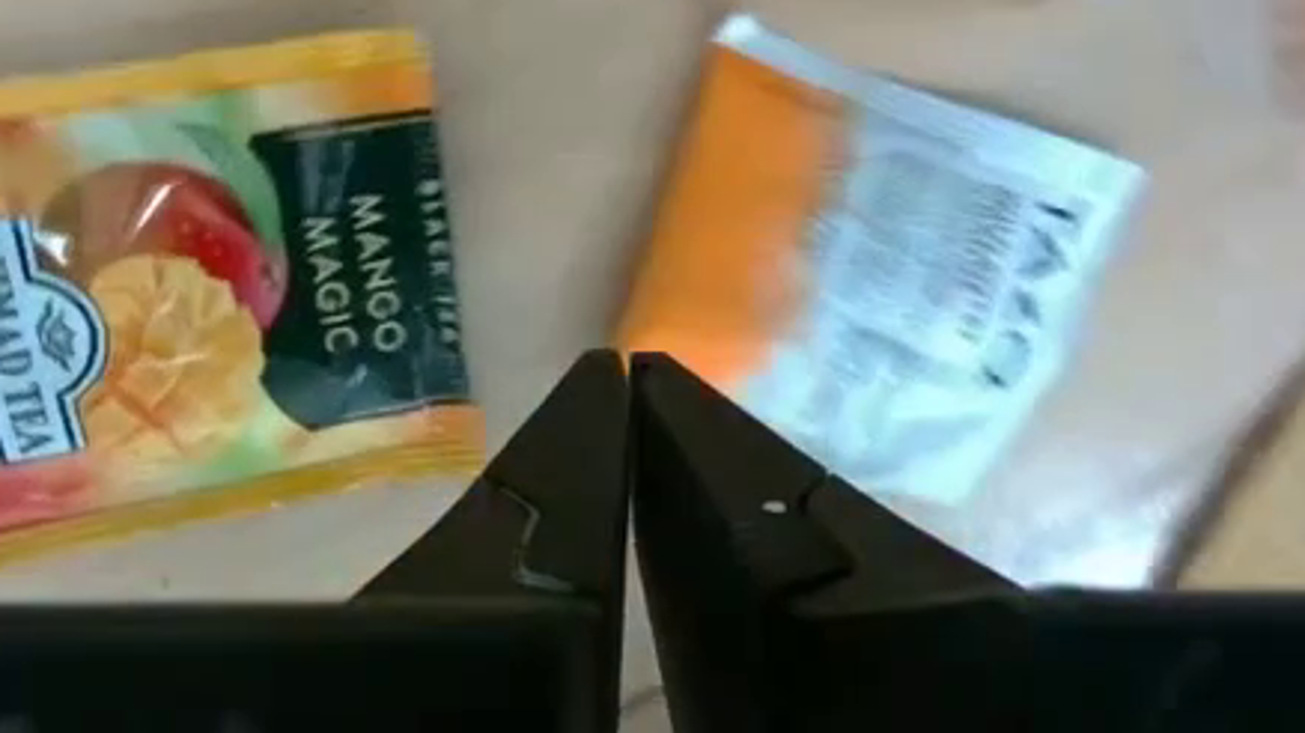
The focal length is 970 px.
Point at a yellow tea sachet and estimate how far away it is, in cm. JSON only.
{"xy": [144, 239], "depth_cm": 12.4}
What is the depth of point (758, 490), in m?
0.072
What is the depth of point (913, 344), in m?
0.159
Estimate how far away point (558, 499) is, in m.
0.071
